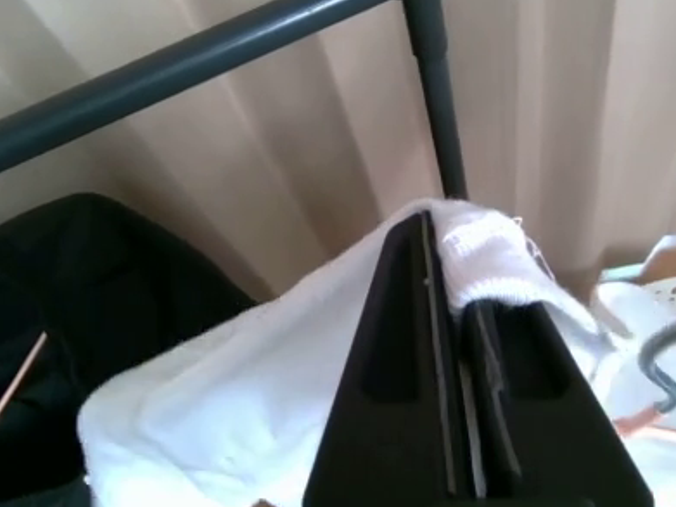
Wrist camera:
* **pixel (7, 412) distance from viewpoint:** 47.9 centimeters
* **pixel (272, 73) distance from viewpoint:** 56.8 centimeters
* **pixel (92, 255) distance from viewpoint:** 51.1 centimeters
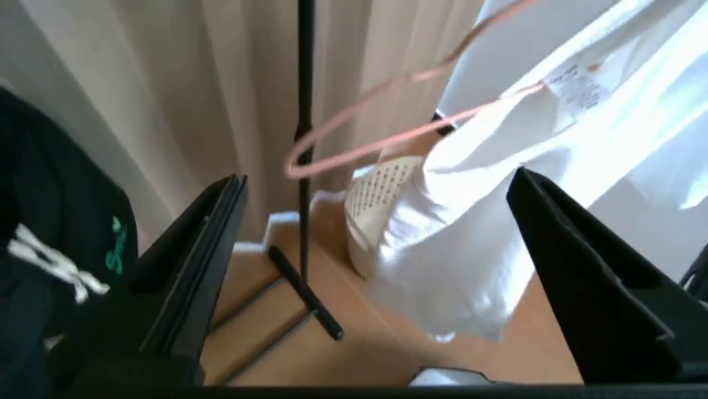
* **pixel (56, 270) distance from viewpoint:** 37.2 centimeters
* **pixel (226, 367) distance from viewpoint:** 109.0 centimeters
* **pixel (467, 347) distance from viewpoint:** 118.5 centimeters
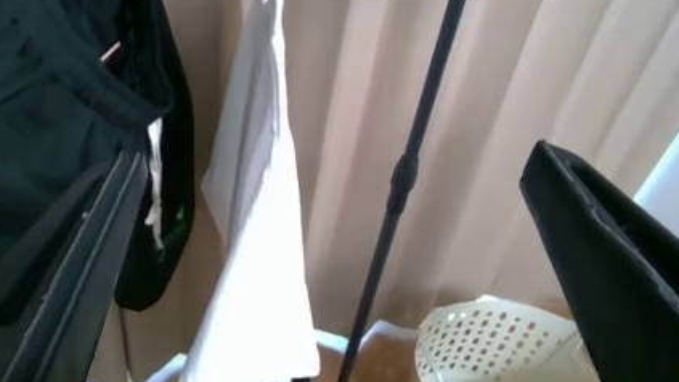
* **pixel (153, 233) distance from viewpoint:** 63.4 centimeters
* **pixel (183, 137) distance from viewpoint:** 64.0 centimeters
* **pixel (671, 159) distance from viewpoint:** 130.7 centimeters
